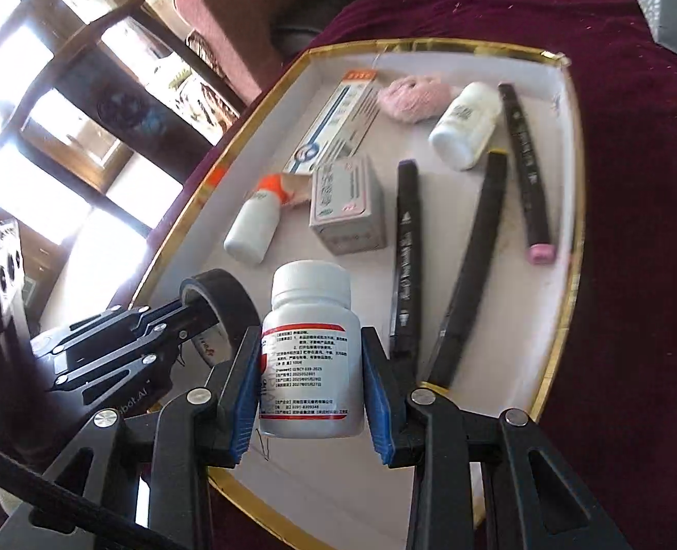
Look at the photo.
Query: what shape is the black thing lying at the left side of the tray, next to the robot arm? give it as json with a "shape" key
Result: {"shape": "ring"}
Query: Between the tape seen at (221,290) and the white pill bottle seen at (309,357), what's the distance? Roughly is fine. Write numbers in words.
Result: seven centimetres
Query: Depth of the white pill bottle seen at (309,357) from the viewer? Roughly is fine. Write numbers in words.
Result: ten centimetres
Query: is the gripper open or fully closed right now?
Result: it's partly open, with its jaws closed around a white bottle.
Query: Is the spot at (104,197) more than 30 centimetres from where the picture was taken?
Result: yes
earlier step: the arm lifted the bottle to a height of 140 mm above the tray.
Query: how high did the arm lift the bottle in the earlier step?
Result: it lifted the bottle 140 mm above the tray.
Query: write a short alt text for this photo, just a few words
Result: robot gripper holding a white bottle over a tray
